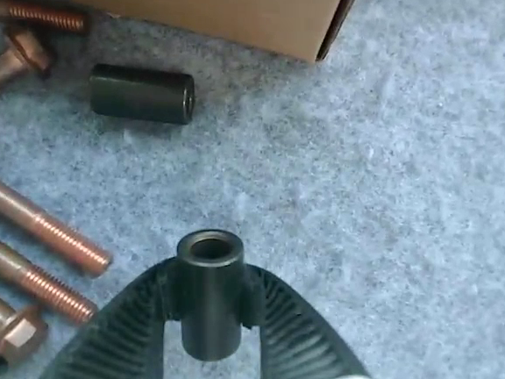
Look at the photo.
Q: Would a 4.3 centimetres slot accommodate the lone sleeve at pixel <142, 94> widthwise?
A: yes
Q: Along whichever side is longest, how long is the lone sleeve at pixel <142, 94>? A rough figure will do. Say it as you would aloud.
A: four centimetres
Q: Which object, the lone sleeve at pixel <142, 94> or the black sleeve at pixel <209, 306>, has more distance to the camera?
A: the lone sleeve
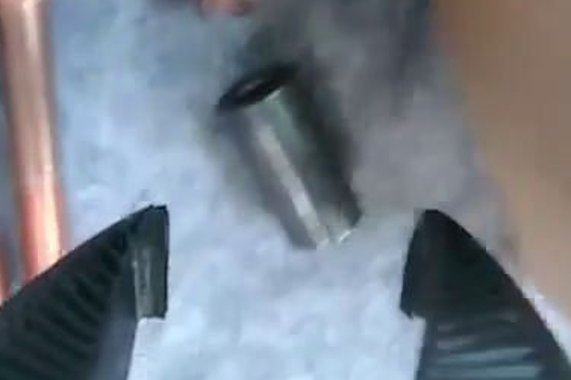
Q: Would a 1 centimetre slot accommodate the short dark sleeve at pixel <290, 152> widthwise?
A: no
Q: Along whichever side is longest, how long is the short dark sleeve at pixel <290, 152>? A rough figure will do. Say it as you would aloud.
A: four centimetres
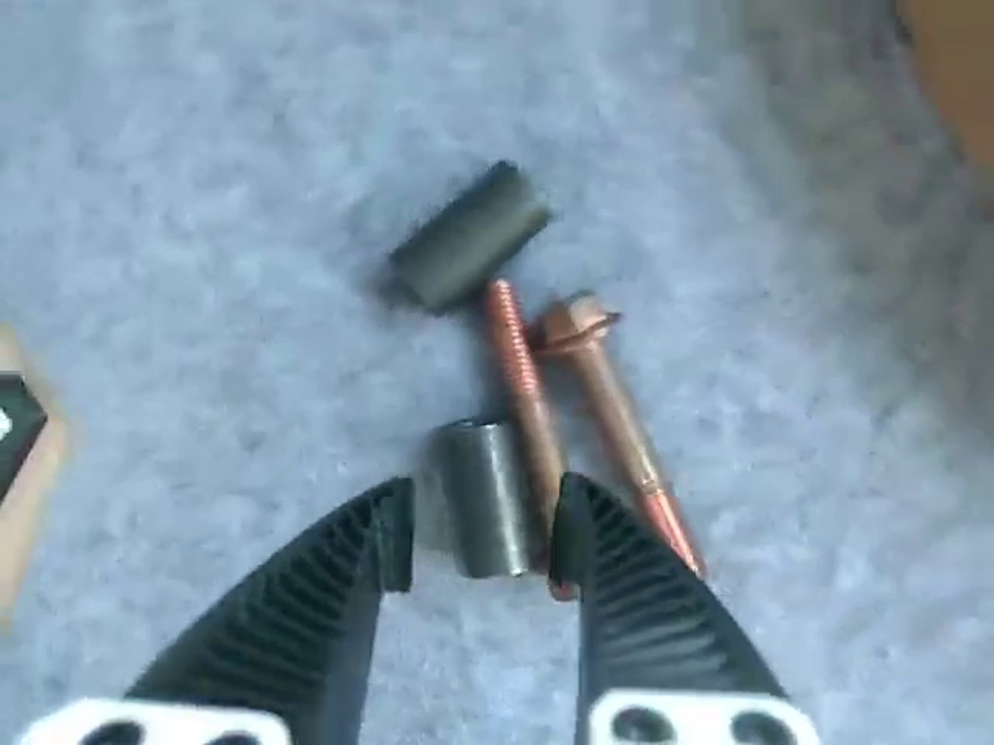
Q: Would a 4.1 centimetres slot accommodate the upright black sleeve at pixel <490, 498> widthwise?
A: yes
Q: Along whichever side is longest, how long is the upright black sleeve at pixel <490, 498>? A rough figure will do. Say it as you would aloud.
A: four centimetres
